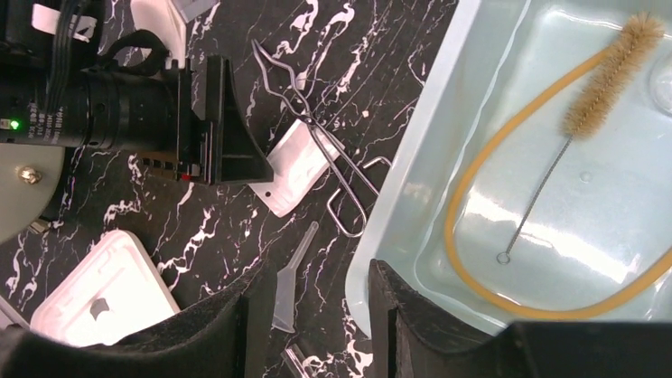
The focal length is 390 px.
From the jaws, how far left or right is the tan bristle brush at pixel (625, 54) (mm)? Reply in plain English. 219 mm to the right to line up with the tan bristle brush at pixel (625, 54).
Give the horizontal offset in the image from the fingertips to the tan rubber tube at pixel (606, 307). Use mm. Tell me briefly. Looks like 209 mm to the right.
In gripper-forward terms, how far away is the tan bristle brush at pixel (625, 54) from the tips (mm)? Tell me briefly. The tan bristle brush at pixel (625, 54): 190 mm.
